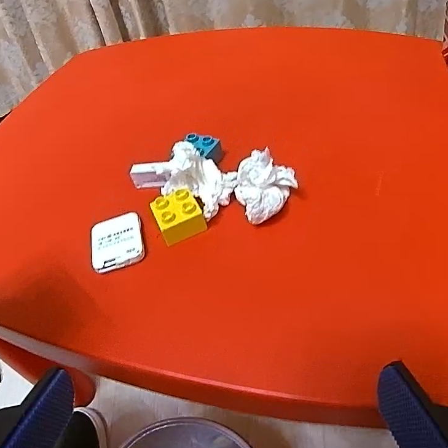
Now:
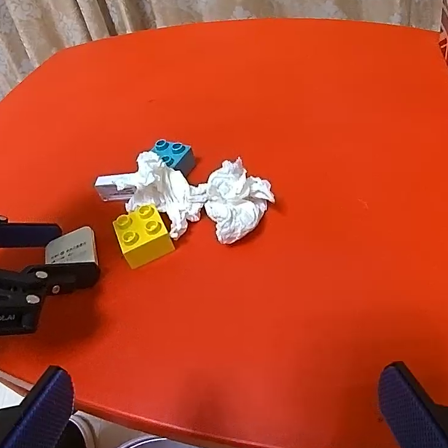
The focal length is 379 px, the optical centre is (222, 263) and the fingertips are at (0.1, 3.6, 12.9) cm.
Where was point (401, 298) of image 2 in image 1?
[409, 277]
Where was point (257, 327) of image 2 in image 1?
[284, 297]
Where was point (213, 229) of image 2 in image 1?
[243, 211]
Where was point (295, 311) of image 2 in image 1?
[317, 283]
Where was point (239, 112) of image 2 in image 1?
[261, 110]
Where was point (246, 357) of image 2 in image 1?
[274, 324]
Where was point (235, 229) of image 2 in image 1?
[263, 210]
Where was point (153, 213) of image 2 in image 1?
[189, 196]
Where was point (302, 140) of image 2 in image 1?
[319, 136]
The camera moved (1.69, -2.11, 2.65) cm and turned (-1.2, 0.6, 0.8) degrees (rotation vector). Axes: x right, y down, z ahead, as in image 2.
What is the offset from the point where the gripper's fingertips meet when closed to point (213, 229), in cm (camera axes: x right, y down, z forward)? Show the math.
Same point in image 1: (243, 211)
Lens distortion: small
Without the rotation = (243, 211) rotated by (1.2, -0.6, -0.8) degrees = (238, 203)
Parallax in y = 203 - 229 = -26 px
Pixels from centre = 203 - 263 = -60 px
Depth = (focal length · move down - pixels from centre · move ahead) / parallax = (379 · (-2.11) - (-60) · 2.65) / (-26) = (-799.69 - (-159)) / (-26) = -640.69 / (-26) = 24.6 cm
Right of the camera = (x - centre x) · depth / focal length = (213 - 222) · 24.6 / 379 = -0.6 cm
Down from the camera = (y - centre y) · depth / focal length = (229 - 263) · 24.6 / 379 = -2.2 cm
Offset = (right, down, depth) - fingertips = (-0.6, -2.2, 24.6) - (0.1, 3.6, 12.9) = (-0.7, -5.8, 11.7) cm
Would the fingertips close on that exact spot? no
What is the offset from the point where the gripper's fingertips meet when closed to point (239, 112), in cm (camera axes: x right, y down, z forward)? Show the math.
Same point in image 1: (261, 110)
Lens distortion: too large to triangulate
Depth ≈ 32.6 cm
Right of the camera ≈ 1.5 cm
Down from the camera ≈ -13.8 cm
Offset = (right, down, depth) - fingertips = (1.5, -13.8, 32.6) - (0.1, 3.6, 12.9) = (1.4, -17.4, 19.7) cm
Would the fingertips close on that exact spot? no
